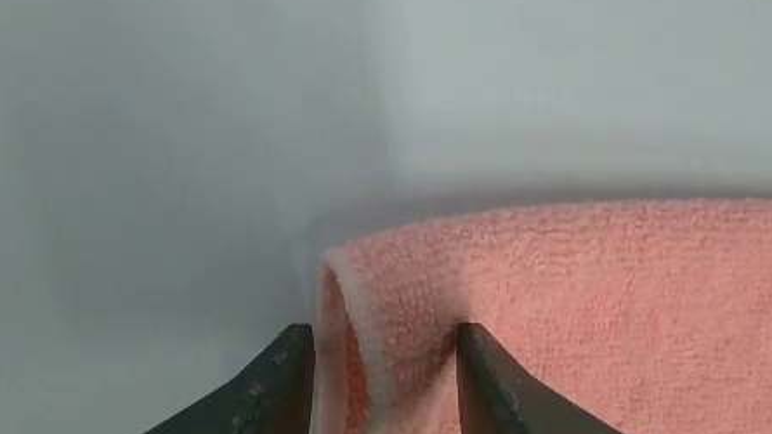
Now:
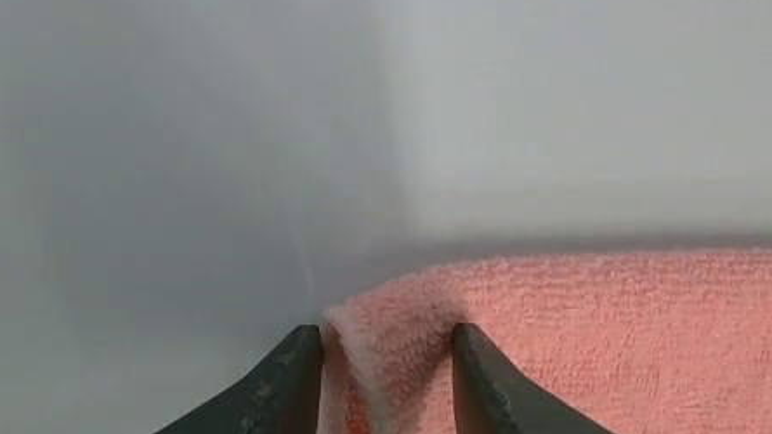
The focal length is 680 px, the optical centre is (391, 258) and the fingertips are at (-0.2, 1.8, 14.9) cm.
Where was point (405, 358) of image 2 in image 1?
[402, 302]
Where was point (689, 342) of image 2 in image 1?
[688, 290]
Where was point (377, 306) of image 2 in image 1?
[376, 249]
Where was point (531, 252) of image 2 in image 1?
[532, 201]
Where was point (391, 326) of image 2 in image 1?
[390, 267]
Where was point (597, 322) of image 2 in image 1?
[601, 268]
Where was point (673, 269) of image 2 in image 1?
[671, 216]
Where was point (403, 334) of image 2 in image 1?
[402, 275]
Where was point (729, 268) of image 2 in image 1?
[724, 216]
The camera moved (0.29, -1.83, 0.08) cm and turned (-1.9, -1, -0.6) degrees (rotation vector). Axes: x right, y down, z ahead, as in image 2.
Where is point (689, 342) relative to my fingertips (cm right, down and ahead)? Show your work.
In image 1: (688, 290)
Lens distortion: small
Corrected for the turn = (688, 290) rotated by (1.9, 1, 0.6) degrees = (702, 271)
Parallax in y = 271 - 342 = -71 px
Pixels from centre = 271 - 258 = 13 px
Depth = (focal length × move down - pixels from centre × move ahead) / parallax = (680 × (-1.83) - 13 × 0.08) / (-71) = (-1244.4 - 1.04) / (-71) = -1245.44 / (-71) = 17.5 cm
Right of the camera = (x - centre x) × depth / focal length = (689 - 391) × 17.5 / 680 = 7.7 cm
Down from the camera = (y - centre y) × depth / focal length = (342 - 258) × 17.5 / 680 = 2.2 cm
Offset = (right, down, depth) - fingertips = (7.7, 2.2, 17.5) - (-0.2, 1.8, 14.9) = (7.9, 0.4, 2.6) cm
Would the fingertips close on that exact spot? no
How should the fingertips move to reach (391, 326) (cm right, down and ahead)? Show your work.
In image 1: (390, 267)
Lens distortion: small
Corrected for the turn = (390, 267) rotated by (1.9, 1, 0.6) degrees = (402, 244)
Parallax in y = 244 - 326 = -82 px
Pixels from centre = 244 - 258 = -14 px
Depth = (focal length × move down - pixels from centre × move ahead) / parallax = (680 × (-1.83) - (-14) × 0.08) / (-82) = (-1244.4 - (-1.12)) / (-82) = -1243.28 / (-82) = 15.2 cm
Right of the camera = (x - centre x) × depth / focal length = (391 - 391) × 15.2 / 680 = 0.0 cm
Down from the camera = (y - centre y) × depth / focal length = (326 - 258) × 15.2 / 680 = 1.5 cm
Offset = (right, down, depth) - fingertips = (0.0, 1.5, 15.2) - (-0.2, 1.8, 14.9) = (0.2, -0.3, 0.3) cm
Would the fingertips close on that exact spot? yes
